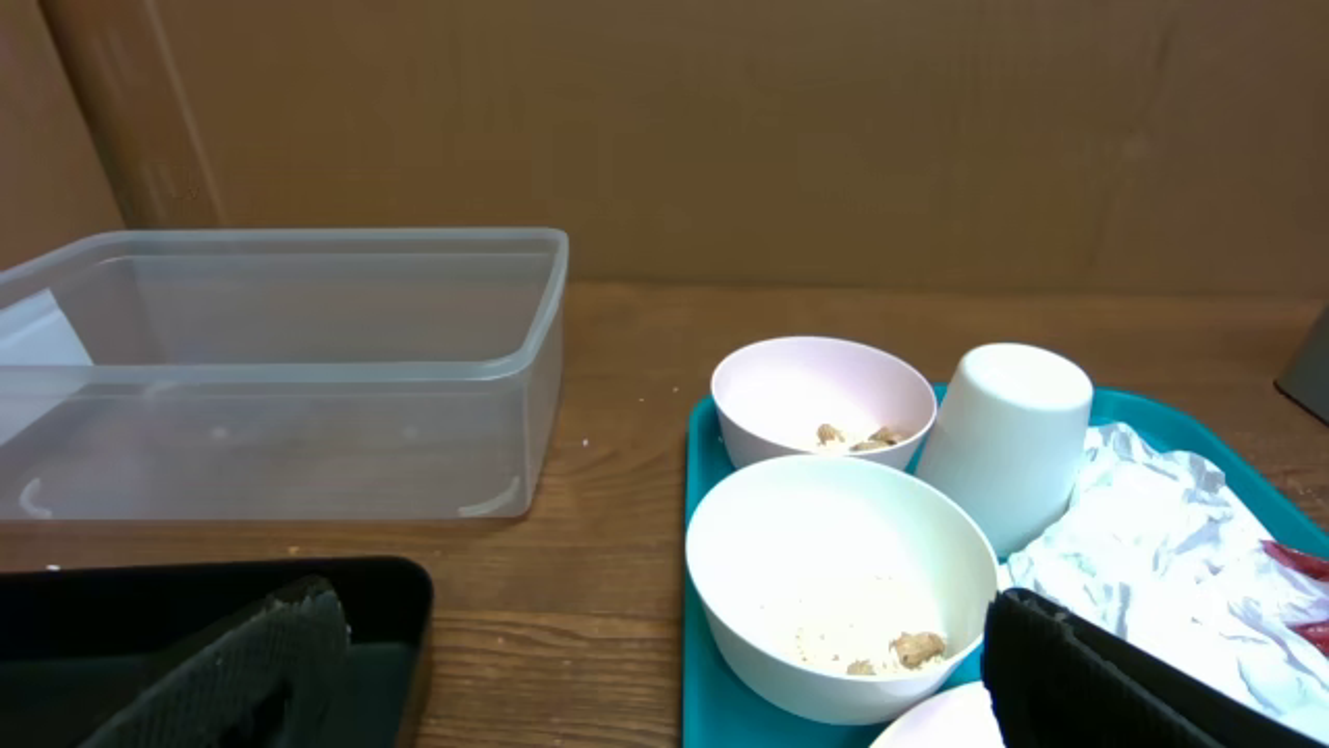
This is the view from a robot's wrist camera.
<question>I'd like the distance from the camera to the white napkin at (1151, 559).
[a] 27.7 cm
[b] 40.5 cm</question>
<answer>a</answer>
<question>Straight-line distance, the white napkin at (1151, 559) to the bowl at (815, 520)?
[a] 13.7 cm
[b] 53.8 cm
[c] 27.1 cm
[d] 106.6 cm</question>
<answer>a</answer>
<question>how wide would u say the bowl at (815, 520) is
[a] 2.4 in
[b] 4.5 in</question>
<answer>b</answer>
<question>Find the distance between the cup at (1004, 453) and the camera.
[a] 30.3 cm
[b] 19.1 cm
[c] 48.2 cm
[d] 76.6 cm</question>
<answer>a</answer>
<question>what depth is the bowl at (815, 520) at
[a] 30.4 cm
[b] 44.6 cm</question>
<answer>a</answer>
